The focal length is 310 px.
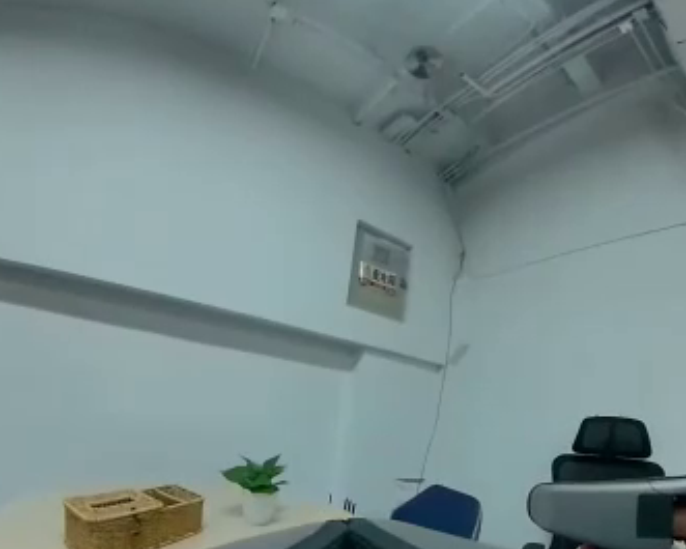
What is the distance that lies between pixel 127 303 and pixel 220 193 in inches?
26.65

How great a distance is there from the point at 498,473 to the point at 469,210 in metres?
1.890

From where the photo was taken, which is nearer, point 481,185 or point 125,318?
point 125,318

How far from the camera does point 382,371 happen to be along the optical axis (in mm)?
1773

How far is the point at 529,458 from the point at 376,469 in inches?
34.11

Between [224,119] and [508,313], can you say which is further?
[508,313]

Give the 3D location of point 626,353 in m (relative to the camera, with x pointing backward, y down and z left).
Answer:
(-1.184, 0.280, -1.369)

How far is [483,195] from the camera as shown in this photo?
236.2 centimetres

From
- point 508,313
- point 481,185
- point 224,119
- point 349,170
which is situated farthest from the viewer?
point 481,185

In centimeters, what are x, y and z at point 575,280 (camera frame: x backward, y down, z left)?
(-156.6, -3.5, -129.0)

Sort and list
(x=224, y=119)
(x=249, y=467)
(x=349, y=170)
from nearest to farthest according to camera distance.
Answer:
1. (x=249, y=467)
2. (x=224, y=119)
3. (x=349, y=170)

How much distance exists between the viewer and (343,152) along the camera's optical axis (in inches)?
80.78

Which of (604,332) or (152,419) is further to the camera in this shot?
(604,332)

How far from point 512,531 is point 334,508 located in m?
1.128

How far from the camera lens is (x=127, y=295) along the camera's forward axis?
1.277 metres

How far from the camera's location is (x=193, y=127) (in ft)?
5.087

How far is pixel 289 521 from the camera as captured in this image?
66.9 centimetres

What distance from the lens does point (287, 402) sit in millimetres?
1505

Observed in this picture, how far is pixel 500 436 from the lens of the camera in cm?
149.0

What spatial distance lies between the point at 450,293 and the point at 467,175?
1.009 meters

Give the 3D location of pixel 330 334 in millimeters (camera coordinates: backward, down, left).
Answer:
(-1604, 307, 64)

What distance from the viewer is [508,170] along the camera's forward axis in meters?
2.245

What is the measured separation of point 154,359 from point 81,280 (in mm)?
470
